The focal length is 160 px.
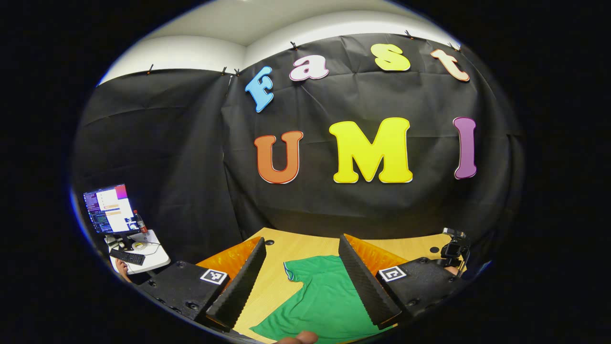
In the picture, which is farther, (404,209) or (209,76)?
(209,76)

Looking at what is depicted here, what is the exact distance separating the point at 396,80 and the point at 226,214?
1258 millimetres

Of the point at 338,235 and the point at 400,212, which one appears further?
the point at 338,235

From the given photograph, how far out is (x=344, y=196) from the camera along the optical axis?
622mm

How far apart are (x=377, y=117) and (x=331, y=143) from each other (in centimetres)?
23.0

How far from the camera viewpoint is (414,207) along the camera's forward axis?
1.650ft

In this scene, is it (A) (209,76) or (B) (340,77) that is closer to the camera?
(B) (340,77)

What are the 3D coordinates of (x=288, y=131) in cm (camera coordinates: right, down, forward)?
(-7.9, -24.0, 71.2)

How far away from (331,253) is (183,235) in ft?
2.781

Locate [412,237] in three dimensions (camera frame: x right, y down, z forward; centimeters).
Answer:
(50.2, 33.2, 52.7)

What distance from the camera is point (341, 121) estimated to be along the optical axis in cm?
58.0

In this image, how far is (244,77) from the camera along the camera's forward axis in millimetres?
811

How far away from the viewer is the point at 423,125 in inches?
17.07

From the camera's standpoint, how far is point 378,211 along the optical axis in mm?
568

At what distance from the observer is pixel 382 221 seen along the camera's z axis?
57.4cm

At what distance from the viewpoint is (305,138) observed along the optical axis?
675 mm

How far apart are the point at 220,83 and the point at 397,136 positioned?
117.3 cm
